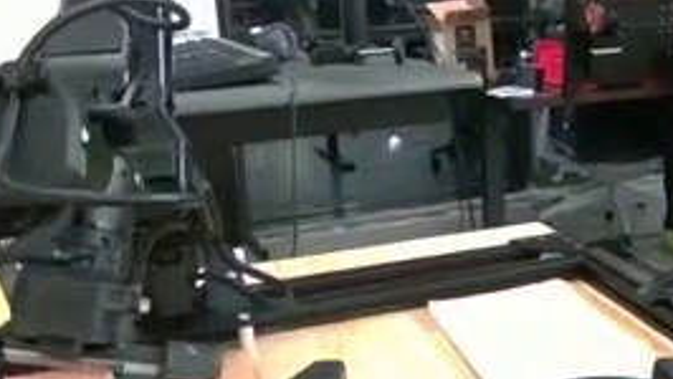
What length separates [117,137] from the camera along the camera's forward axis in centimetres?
51.9

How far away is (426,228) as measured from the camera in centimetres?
332.0

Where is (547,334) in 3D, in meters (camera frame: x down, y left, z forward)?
(0.112, -0.164, 0.613)

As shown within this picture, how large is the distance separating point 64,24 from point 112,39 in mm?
33

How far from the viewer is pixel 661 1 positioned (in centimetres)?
218.4

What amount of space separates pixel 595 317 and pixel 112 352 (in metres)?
0.37

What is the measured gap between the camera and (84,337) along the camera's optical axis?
443 mm

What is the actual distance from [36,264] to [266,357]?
0.23 m

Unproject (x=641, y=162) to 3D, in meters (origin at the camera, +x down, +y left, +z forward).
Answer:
(-0.091, -1.034, 2.684)

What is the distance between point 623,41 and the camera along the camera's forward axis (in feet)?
7.18

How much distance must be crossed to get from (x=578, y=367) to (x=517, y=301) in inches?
4.82

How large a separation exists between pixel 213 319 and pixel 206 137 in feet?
1.43

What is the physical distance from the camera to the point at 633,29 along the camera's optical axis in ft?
7.17

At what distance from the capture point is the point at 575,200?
3.28 metres

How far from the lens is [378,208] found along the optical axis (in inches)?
138.94

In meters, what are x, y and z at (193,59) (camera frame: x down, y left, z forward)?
(-0.182, 0.197, 1.210)

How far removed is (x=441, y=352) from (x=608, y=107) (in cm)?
211.3

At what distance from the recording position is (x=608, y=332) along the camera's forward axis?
0.61m
